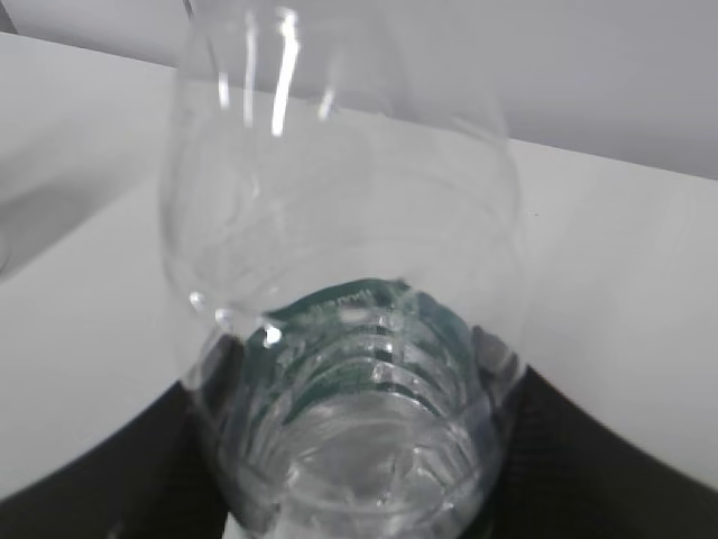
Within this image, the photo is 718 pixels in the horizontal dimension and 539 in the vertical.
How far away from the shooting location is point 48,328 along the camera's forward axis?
25.9cm

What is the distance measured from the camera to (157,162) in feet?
1.15

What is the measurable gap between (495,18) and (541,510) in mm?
276

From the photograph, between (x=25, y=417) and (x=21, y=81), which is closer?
(x=25, y=417)

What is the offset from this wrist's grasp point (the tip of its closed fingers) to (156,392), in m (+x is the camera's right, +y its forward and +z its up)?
(-0.081, 0.101, -0.032)

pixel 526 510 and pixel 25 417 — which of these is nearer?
pixel 526 510

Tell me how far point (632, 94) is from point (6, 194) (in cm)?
37.0

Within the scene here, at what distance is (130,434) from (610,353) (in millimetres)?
174

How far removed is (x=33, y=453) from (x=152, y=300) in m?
0.08

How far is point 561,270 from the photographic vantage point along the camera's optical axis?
0.769ft

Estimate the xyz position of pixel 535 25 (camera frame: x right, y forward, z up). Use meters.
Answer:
(0.090, 0.286, 0.115)

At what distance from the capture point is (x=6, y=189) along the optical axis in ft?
1.16

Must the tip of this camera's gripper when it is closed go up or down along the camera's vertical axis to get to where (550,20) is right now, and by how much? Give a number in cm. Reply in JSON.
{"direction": "up", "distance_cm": 14.1}

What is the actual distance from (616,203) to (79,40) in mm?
508

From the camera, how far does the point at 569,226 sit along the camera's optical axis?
0.25m

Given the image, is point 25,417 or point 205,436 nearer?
point 205,436

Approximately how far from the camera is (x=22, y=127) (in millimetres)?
413

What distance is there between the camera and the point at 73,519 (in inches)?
2.38

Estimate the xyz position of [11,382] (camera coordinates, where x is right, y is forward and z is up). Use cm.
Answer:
(-15.0, 23.8, -5.7)

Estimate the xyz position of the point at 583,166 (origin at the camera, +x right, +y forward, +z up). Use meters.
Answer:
(0.113, 0.281, 0.042)

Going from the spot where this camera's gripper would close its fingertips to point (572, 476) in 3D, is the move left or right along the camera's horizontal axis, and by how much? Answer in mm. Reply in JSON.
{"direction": "right", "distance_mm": 27}

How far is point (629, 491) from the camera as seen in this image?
0.07 m

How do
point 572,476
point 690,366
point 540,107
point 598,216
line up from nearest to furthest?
point 572,476 → point 690,366 → point 598,216 → point 540,107

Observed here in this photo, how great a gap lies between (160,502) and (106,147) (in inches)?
13.98

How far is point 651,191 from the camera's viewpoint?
0.26m

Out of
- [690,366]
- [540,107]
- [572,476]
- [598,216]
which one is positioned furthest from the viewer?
[540,107]

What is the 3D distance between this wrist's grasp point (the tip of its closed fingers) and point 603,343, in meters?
0.12
